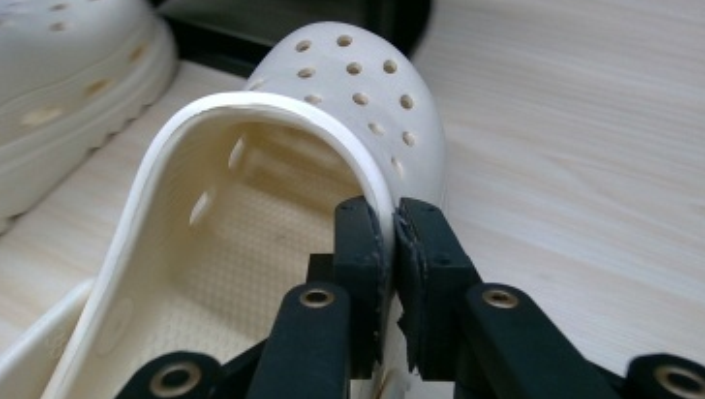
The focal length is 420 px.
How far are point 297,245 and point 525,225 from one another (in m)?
0.132

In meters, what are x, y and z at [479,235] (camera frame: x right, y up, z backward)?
(0.070, -0.020, -0.232)

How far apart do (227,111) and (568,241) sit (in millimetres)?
198

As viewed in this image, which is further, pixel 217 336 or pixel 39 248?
pixel 39 248

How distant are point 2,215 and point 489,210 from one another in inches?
10.49

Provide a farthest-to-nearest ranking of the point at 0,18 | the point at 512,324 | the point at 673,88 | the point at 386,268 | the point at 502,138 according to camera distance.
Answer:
the point at 673,88
the point at 502,138
the point at 0,18
the point at 386,268
the point at 512,324

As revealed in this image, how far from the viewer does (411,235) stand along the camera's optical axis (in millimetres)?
89

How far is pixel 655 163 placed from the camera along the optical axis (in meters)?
0.269

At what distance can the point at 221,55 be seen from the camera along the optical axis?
0.306 meters

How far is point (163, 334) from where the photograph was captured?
0.520ft

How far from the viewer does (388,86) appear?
17.2 centimetres

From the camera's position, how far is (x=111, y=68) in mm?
249

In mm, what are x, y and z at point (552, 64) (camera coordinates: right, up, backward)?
(155, 104, -328)

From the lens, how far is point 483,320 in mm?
64

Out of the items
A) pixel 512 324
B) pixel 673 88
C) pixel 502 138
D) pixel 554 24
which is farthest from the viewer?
pixel 554 24

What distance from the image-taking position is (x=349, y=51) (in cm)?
18.4

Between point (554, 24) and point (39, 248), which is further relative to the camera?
point (554, 24)

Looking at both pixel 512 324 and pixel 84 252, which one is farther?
pixel 84 252

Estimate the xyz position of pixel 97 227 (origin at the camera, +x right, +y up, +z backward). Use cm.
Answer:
(-14.0, -1.5, -22.8)

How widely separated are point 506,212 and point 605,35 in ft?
0.724

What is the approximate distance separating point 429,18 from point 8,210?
0.312 metres

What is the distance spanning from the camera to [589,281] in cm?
21.7

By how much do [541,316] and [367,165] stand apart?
2.22 inches
